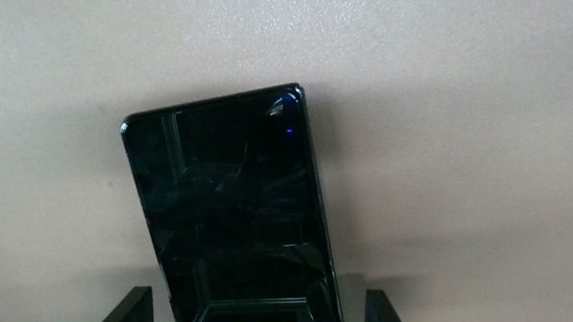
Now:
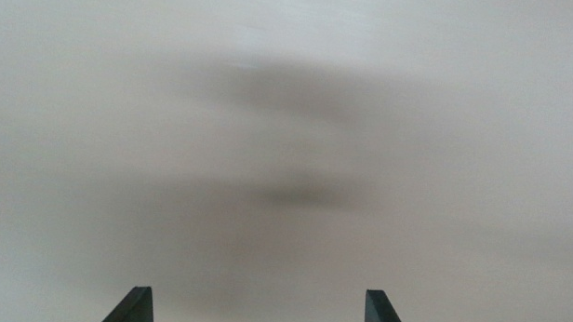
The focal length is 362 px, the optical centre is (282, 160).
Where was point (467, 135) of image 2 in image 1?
out of view
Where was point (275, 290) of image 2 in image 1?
out of view
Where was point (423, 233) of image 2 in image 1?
out of view
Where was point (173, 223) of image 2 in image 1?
[512, 259]
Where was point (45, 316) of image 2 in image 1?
out of view
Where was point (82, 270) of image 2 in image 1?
out of view
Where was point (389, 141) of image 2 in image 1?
out of view
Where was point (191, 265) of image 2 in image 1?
out of view
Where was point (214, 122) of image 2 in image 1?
out of view
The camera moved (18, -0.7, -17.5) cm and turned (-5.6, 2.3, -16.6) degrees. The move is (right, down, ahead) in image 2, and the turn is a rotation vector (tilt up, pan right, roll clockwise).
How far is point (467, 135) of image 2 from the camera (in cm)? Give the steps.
In image 1: out of view, so can't triangulate
Depth by eye ≈ 29.1 cm
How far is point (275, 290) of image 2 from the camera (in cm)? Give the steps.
In image 1: out of view, so can't triangulate
Depth by eye ≈ 35.3 cm
